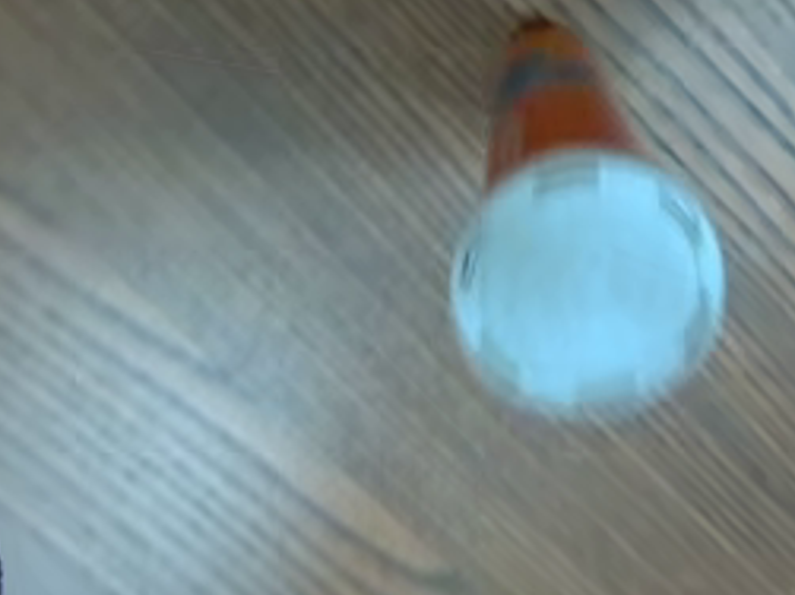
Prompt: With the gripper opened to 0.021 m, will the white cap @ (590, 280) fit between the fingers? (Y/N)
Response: N

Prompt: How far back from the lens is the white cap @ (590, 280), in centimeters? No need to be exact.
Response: 12 cm

